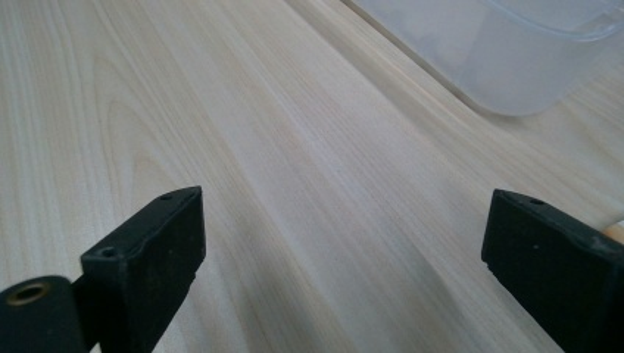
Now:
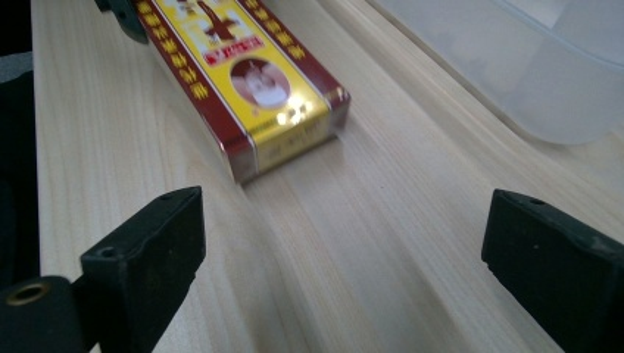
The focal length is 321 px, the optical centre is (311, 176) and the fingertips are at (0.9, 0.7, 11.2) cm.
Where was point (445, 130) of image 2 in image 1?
[400, 109]
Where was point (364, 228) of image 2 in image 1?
[322, 214]
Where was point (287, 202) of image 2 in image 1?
[242, 193]
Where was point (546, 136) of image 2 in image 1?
[500, 109]
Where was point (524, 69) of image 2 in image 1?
[473, 42]
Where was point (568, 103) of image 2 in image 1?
[516, 74]
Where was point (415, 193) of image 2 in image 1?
[373, 174]
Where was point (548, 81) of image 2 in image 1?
[496, 53]
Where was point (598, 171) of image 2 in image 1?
[549, 140]
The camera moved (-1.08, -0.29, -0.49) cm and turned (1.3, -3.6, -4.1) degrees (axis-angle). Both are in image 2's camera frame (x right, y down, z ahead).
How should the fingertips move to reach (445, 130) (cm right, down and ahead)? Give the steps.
Match in image 1: (400, 109)
Lens distortion: small
Without the rotation = (400, 109) rotated by (-1.3, 3.6, 4.1) degrees = (426, 123)
Shift in x = 426 - 445 = -19 px
Pixels from centre = 426 - 311 = 115 px
Depth = (focal length * move right - pixels from centre * move ahead) / shift = (321 * (-1.08) - 115 * (-0.49)) / (-19) = (-346.68 - (-56.35)) / (-19) = -290.33 / (-19) = 15.3 cm
Right of the camera = (x - centre x) * depth / focal length = (445 - 311) * 15.3 / 321 = 6.4 cm
Down from the camera = (y - centre y) * depth / focal length = (130 - 176) * 15.3 / 321 = -2.2 cm
From the fingertips = (right, down, depth) - fingertips = (6.4, -2.2, 15.3) - (0.9, 0.7, 11.2) = (5.5, -2.9, 4.1) cm
If I closed now, would that point be between the fingertips? no
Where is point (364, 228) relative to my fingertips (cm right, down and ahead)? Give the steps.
Match in image 1: (322, 214)
Lens distortion: small
Without the rotation = (322, 214) rotated by (-1.3, 3.6, 4.1) degrees = (339, 223)
Shift in x = 339 - 364 = -25 px
Pixels from centre = 339 - 311 = 28 px
Depth = (focal length * move right - pixels from centre * move ahead) / shift = (321 * (-1.08) - 28 * (-0.49)) / (-25) = (-346.68 - (-13.72)) / (-25) = -332.96 / (-25) = 13.3 cm
Right of the camera = (x - centre x) * depth / focal length = (364 - 311) * 13.3 / 321 = 2.2 cm
Down from the camera = (y - centre y) * depth / focal length = (228 - 176) * 13.3 / 321 = 2.2 cm
From the fingertips = (right, down, depth) - fingertips = (2.2, 2.2, 13.3) - (0.9, 0.7, 11.2) = (1.3, 1.5, 2.1) cm
If I closed now, would that point be between the fingertips? no
